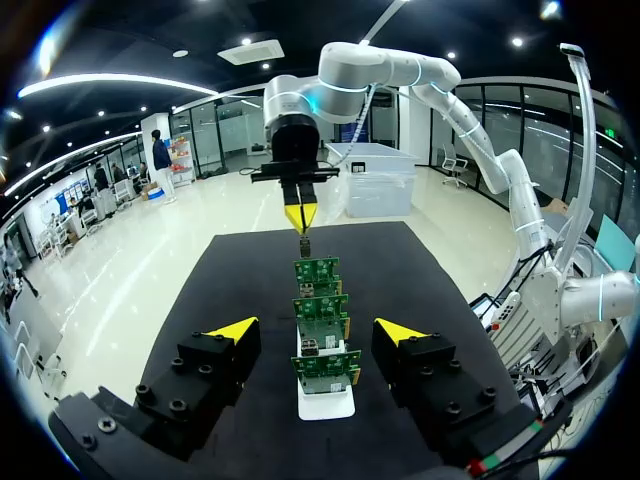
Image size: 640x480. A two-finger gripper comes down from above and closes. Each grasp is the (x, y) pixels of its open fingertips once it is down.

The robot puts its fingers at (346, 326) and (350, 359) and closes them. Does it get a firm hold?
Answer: No

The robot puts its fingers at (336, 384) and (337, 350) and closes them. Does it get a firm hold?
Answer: Yes

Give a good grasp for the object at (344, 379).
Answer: [[289, 363], [364, 366]]

